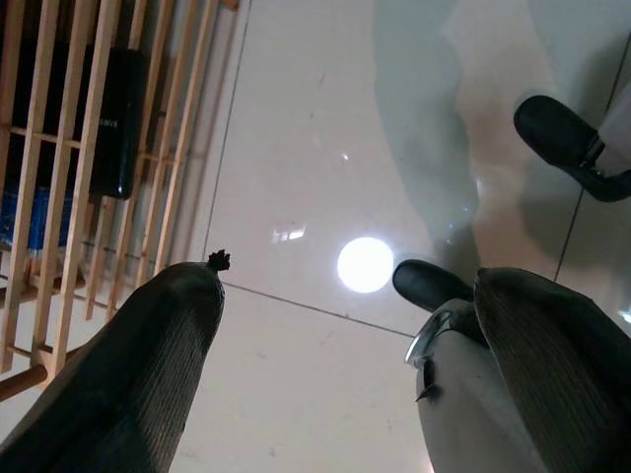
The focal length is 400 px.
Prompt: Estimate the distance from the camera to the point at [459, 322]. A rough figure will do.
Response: About 30 centimeters

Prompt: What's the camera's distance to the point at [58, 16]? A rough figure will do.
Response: About 44 centimeters

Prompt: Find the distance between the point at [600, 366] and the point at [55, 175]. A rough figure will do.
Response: About 51 centimeters

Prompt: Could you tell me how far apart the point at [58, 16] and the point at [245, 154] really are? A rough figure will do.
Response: About 30 centimeters

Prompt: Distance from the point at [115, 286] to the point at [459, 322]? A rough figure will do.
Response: About 60 centimeters

